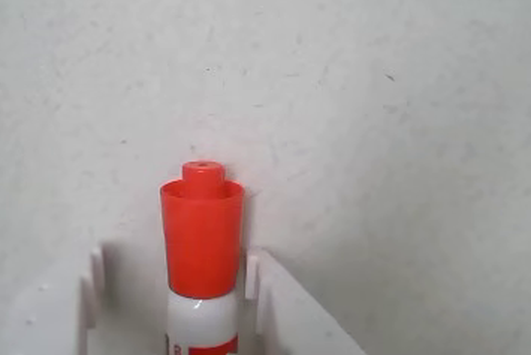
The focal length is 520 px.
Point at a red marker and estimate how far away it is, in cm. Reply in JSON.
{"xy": [204, 201], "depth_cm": 11.2}
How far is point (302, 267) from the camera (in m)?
0.13
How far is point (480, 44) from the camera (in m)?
0.11
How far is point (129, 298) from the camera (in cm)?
13.5
